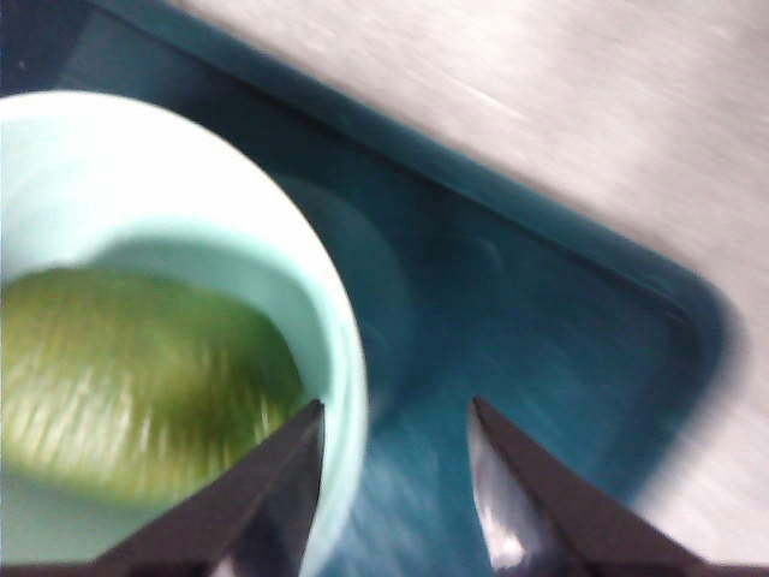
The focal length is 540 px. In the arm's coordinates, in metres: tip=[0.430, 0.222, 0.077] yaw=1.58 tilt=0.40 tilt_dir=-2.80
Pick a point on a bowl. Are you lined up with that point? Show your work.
Bowl: at (115, 183)
Going straight down, the gripper lands at: (413, 387)
Error right in the picture: about -0.068 m
Error up in the picture: about 0.053 m
Picture right, in the arm's axes = (cos(yaw), sin(yaw)) = (cos(1.58), sin(1.58)) = (-0.009, 1.000)
Picture up, in the arm's axes = (-sin(yaw), cos(yaw)) = (-1.000, -0.009)
Move = error right * picture right + error up * picture up = -0.068 * (-0.009, 1.000) + 0.053 * (-1.000, -0.009) = (-0.052, -0.068) m
Goal = tip + move = (0.430, 0.222) + (-0.052, -0.068) = (0.378, 0.154) m
Distance to move = sqrt((-0.052)^2 + (-0.068)^2) = 0.086 m
Lined up (within 0.02 m)? 0.086 >= 0.02, so no
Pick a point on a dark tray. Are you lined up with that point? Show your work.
Dark tray: at (489, 293)
Going straight down, the gripper lands at: (413, 387)
Error right in the picture: about 0.021 m
Error up in the picture: about 0.028 m
Picture right, in the arm's axes = (cos(yaw), sin(yaw)) = (cos(1.58), sin(1.58)) = (-0.009, 1.000)
Picture up, in the arm's axes = (-sin(yaw), cos(yaw)) = (-1.000, -0.009)
Move = error right * picture right + error up * picture up = 0.021 * (-0.009, 1.000) + 0.028 * (-1.000, -0.009) = (-0.028, 0.021) m
Goal = tip + move = (0.430, 0.222) + (-0.028, 0.021) = (0.402, 0.243) m
Distance to move = sqrt((-0.028)^2 + 0.021^2) = 0.035 m
Lined up (within 0.02 m)? 0.035 >= 0.02, so no
